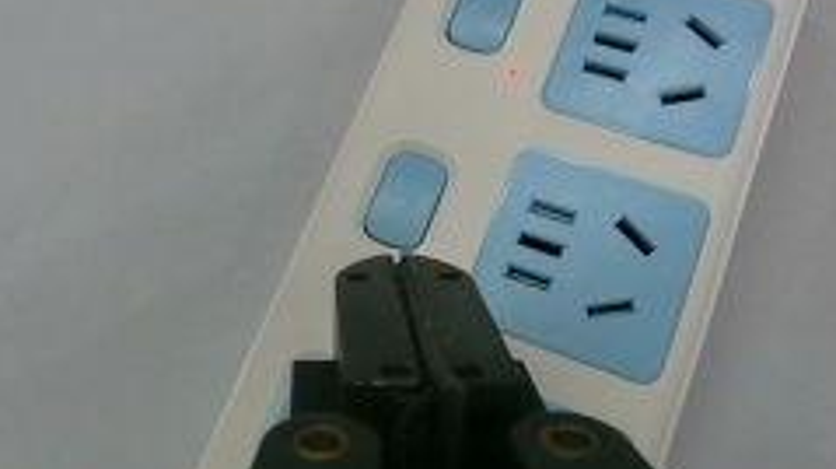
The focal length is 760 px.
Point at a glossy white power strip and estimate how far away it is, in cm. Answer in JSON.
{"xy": [571, 71], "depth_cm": 14.1}
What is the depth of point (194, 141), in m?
0.184
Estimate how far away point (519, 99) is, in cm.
14.1
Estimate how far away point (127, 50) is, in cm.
19.5
